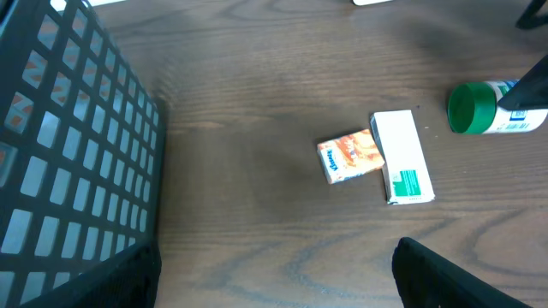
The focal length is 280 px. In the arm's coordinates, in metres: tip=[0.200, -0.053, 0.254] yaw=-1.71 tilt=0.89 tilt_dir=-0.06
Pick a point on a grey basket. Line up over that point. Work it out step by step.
Grey basket: pixel (78, 154)
Where the gripper would land: (297, 273)
Error right in the picture ≈ -0.174 m
Error up in the picture ≈ 0.086 m
Picture right, in the arm's axes = (cos(yaw), sin(yaw)) = (cos(-1.71), sin(-1.71)) = (-0.139, -0.990)
Picture up, in the arm's axes = (-sin(yaw), cos(yaw)) = (0.990, -0.139)
Move = error right × picture right + error up × picture up = -0.174 × (-0.139, -0.990) + 0.086 × (0.990, -0.139) = (0.109, 0.160) m
New position = tip + move = (0.200, -0.053) + (0.109, 0.160) = (0.309, 0.107) m
Length of the move = √(0.109² + 0.160²) = 0.194 m
Lined up already (within 0.02 m)? 0.194 ≥ 0.02, so no
